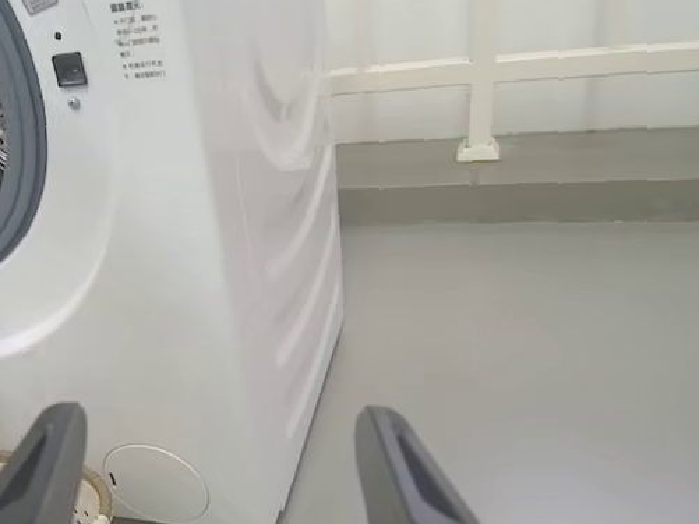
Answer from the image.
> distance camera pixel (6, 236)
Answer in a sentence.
It's 52.6 centimetres away.
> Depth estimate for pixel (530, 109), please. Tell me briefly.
Maybe 146.5 centimetres.
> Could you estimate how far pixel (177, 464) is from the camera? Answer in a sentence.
The depth is 59.5 centimetres.
